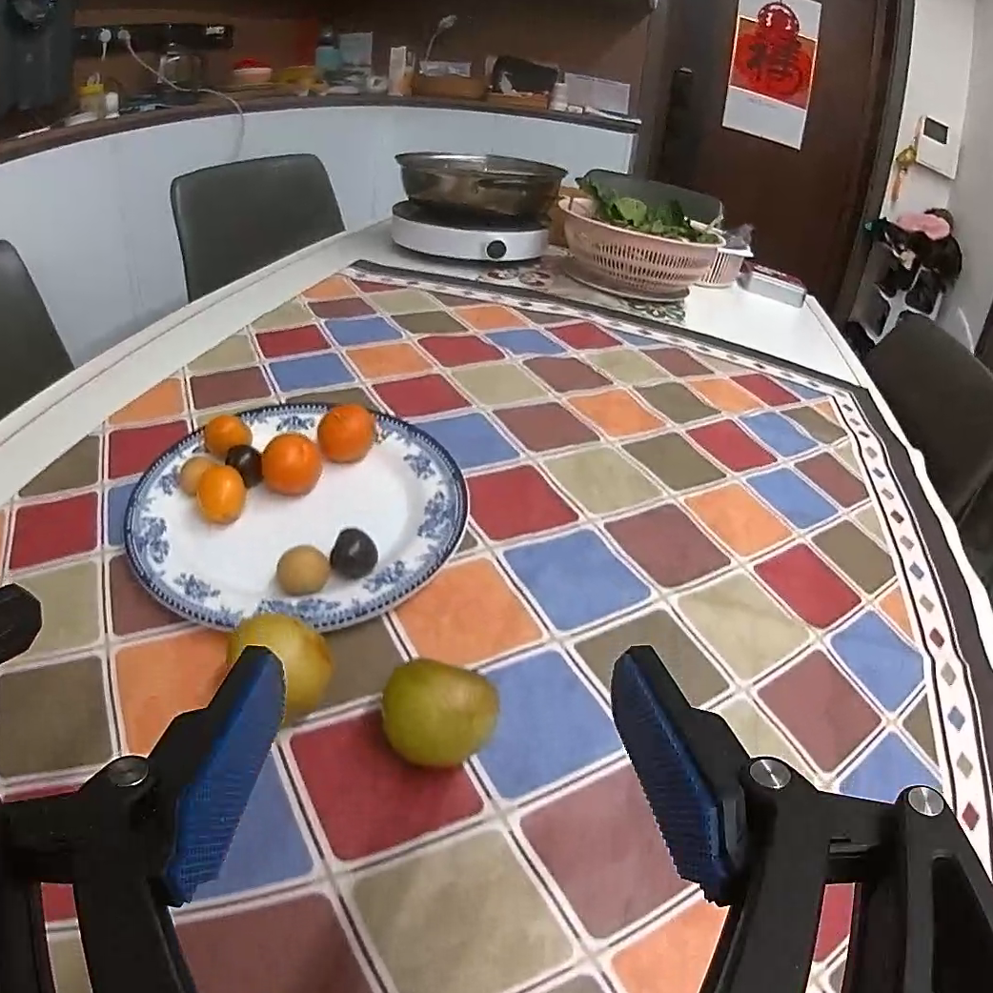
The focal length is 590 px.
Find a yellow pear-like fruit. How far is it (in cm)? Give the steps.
Position in the image: (436, 711)
Endpoints: (382, 701), (493, 731)
Size in pixels = √((493 − 382)² + (731 − 701)²) = 115 px
Actual size ≈ 4.6 cm
Depth = focal length × actual size ÷ size in pixels = 590 × 4.6 ÷ 115 = 23.6 cm
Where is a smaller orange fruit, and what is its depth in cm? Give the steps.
Position in the image: (346, 431)
Endpoints: (346, 404), (346, 462)
Size in pixels = 462 − 404 = 58 px
Actual size ≈ 4.0 cm
Depth = focal length × actual size ÷ size in pixels = 590 × 4.0 ÷ 58 = 40.7 cm
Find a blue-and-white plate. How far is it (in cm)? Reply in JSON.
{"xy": [404, 496], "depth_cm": 38.1}
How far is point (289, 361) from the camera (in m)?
0.54
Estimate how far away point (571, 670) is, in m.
0.29
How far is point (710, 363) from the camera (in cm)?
62.0
